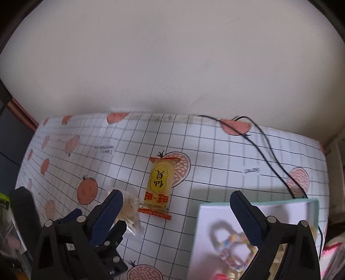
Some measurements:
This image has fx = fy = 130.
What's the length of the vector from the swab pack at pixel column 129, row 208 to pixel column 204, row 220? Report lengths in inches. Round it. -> Estimated: 5 in.
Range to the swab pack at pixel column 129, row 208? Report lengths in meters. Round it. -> 0.18 m or so.
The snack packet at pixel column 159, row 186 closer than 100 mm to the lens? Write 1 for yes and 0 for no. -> 0
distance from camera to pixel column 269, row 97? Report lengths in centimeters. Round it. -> I'd estimate 23 cm.
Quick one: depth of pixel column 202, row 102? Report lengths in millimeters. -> It's about 306 mm away.
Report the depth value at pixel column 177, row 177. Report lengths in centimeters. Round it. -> Close to 22 cm.
